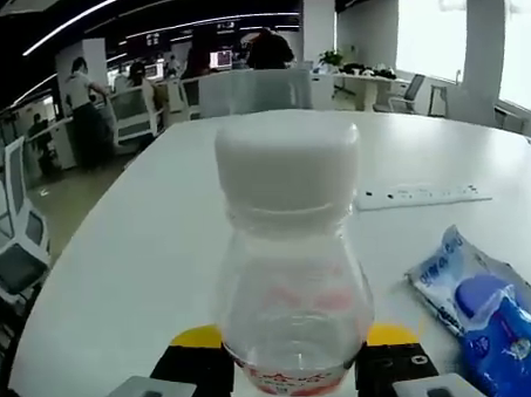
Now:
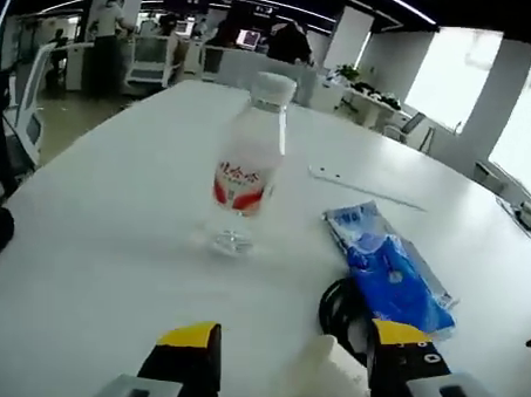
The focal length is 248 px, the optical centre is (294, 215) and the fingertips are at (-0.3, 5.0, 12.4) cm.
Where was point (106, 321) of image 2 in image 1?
out of view
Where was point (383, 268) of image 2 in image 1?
[505, 340]
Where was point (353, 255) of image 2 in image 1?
[468, 339]
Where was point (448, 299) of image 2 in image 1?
out of view
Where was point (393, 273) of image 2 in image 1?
[518, 343]
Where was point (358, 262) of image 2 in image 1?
[476, 349]
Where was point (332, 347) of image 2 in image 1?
out of view
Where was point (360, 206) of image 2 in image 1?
[444, 244]
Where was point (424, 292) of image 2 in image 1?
out of view
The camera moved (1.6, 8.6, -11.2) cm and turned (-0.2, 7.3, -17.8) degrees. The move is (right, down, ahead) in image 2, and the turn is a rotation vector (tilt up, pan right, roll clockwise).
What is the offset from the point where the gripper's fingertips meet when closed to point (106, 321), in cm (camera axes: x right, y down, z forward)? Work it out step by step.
Same point in image 1: out of view, so can't triangulate
Depth by eye: about 14.3 cm
Right of the camera: about -15.2 cm
Down from the camera: about 8.6 cm
From the fingertips = (right, down, depth) - fingertips = (-15.2, 8.6, 14.3) - (-0.3, 5.0, 12.4) = (-14.9, 3.6, 1.9) cm
Is that point where the fingertips would close? no
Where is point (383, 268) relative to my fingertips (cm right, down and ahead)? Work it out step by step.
Same point in image 1: (505, 340)
Lens distortion: too large to triangulate
Depth by eye: about 25.0 cm
Right of the camera: about 9.6 cm
Down from the camera: about 5.7 cm
From the fingertips = (right, down, depth) - fingertips = (9.6, 5.7, 25.0) - (-0.3, 5.0, 12.4) = (9.9, 0.7, 12.6) cm
Is that point where the fingertips would close? no
